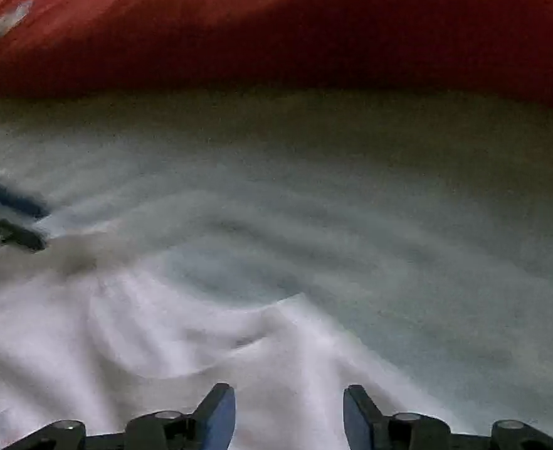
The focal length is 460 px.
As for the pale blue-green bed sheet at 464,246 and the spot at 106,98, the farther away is the spot at 106,98.
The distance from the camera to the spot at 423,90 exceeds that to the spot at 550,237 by 11.6 cm.
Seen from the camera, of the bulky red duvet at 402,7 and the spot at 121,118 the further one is the spot at 121,118.
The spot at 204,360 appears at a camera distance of 22.4 cm.
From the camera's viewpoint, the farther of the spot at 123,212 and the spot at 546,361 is the spot at 123,212.
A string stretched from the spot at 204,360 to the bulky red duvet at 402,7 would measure 27.3 cm.
